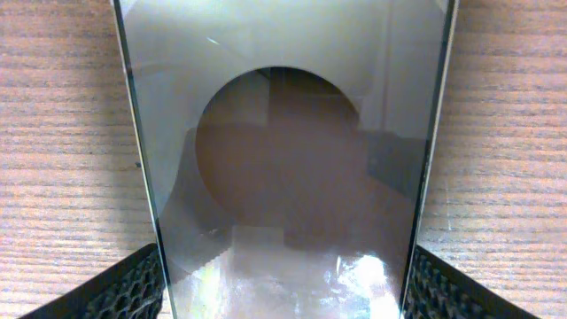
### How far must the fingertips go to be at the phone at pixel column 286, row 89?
5.6 cm

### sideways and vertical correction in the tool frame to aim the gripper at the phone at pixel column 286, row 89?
right 0.1 cm, then up 5.5 cm

